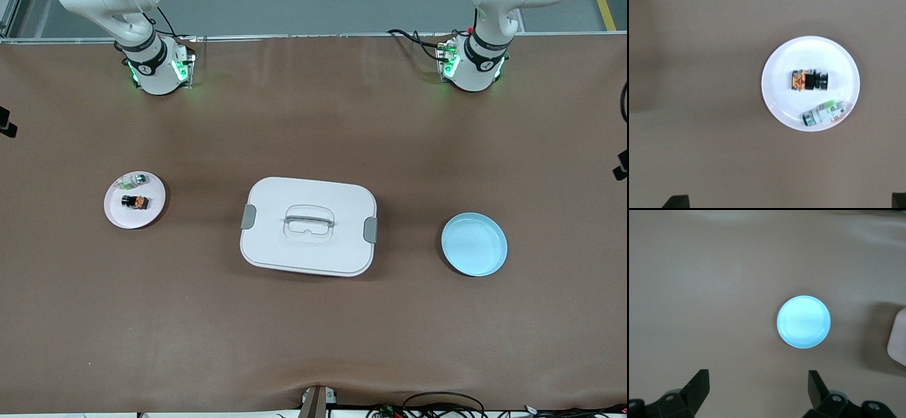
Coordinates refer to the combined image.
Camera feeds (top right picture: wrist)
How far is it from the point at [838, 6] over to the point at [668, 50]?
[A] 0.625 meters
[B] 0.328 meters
B
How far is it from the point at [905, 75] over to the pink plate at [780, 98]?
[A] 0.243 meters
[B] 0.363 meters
A
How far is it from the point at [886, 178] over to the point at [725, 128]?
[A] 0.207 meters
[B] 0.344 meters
B
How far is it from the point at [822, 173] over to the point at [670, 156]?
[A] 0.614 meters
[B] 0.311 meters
B
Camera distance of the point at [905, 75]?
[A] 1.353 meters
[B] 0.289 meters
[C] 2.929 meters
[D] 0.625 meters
D
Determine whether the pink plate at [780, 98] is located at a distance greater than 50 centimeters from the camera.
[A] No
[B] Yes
B
